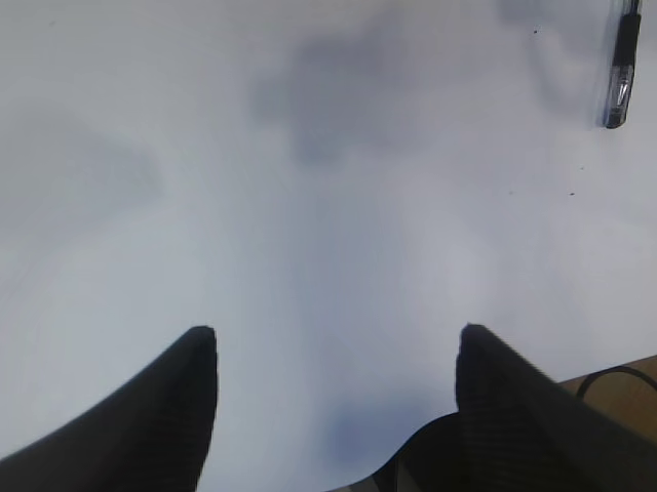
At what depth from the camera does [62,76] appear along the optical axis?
0.248 metres

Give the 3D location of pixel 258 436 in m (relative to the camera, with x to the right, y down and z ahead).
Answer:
(-0.040, 0.116, 0.283)

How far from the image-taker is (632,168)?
31.8cm

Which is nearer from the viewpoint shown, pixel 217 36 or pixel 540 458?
pixel 540 458

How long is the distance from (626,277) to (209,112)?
0.274 m

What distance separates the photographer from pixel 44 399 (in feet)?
0.850

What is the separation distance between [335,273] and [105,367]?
0.130 m

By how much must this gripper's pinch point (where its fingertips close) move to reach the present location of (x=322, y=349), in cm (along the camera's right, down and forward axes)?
(-0.6, 3.6, 16.6)

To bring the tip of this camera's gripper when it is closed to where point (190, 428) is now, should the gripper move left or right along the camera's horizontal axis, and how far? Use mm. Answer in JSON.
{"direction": "left", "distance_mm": 30}

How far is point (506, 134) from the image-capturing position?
0.299 meters

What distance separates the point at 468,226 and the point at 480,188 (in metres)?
0.023

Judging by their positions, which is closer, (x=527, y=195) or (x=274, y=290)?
(x=274, y=290)

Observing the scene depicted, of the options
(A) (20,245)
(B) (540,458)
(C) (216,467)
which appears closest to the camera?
(B) (540,458)

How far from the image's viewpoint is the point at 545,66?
0.984 ft

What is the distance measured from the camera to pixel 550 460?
7.4cm

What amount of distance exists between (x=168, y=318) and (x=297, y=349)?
72 mm

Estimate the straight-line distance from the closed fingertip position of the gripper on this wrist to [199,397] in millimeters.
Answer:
33

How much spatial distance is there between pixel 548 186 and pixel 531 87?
0.059 m

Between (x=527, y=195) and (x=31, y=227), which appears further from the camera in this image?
(x=527, y=195)

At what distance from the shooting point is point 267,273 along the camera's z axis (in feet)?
0.907

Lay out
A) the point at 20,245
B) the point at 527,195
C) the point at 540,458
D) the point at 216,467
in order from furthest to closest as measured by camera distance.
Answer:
the point at 527,195, the point at 216,467, the point at 20,245, the point at 540,458

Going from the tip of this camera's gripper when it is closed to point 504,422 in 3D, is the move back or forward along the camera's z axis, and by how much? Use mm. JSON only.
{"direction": "back", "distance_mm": 28}

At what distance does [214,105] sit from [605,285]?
0.261 m

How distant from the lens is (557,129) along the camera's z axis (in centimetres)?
30.5

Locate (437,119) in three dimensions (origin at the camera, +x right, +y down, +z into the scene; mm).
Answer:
(62, -63, 289)

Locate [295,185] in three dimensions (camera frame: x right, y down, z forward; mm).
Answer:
(-19, -24, 275)

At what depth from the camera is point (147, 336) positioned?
26.7cm
